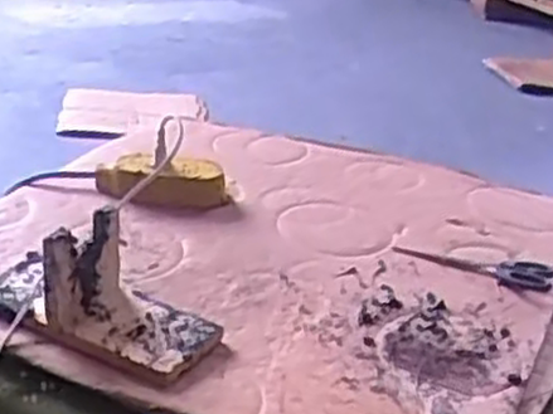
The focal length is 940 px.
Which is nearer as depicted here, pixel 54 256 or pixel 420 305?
pixel 54 256

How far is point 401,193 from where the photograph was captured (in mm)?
1050

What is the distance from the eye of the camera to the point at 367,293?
2.761ft

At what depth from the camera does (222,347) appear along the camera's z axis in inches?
29.43

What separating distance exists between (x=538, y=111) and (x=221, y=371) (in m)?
1.939

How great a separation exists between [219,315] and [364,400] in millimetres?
158

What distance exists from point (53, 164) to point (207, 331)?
1.226 metres

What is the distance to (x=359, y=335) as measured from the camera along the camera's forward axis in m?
0.781

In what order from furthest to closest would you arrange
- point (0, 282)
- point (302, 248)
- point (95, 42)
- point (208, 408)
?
point (95, 42) → point (302, 248) → point (0, 282) → point (208, 408)

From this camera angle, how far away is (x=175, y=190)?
3.116ft

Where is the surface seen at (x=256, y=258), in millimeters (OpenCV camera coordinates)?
(-19, 49, 888)

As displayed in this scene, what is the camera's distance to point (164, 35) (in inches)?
105.92

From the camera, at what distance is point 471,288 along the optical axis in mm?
863

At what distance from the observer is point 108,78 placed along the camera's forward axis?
2.275 m

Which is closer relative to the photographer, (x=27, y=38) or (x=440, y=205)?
(x=440, y=205)

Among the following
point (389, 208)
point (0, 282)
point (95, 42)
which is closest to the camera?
point (0, 282)

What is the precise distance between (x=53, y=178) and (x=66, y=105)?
3.734 feet

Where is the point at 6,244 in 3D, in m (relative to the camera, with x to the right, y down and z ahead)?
(-0.251, 0.035, 0.866)

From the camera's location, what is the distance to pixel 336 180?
42.04 inches

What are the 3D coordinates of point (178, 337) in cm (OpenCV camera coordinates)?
(-7.8, 10.3, 73.8)

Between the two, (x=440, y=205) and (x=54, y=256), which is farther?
(x=440, y=205)

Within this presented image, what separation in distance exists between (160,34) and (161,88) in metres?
0.495

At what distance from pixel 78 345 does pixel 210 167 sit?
314 mm
